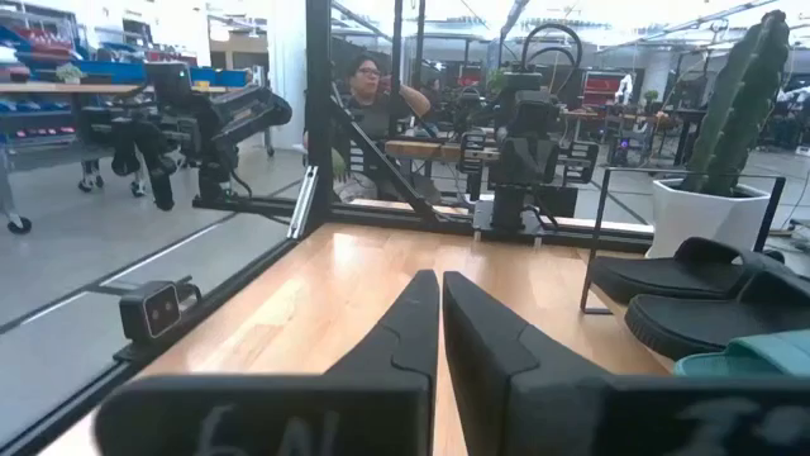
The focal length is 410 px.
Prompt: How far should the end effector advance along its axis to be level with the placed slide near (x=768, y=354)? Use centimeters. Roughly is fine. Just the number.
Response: 13

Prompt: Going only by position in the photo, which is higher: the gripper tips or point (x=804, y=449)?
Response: the gripper tips

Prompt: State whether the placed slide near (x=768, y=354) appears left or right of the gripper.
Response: right

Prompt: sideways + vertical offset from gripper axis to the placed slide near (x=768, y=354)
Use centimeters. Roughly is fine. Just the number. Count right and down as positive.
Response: [23, 12]

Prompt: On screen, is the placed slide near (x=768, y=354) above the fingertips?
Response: no

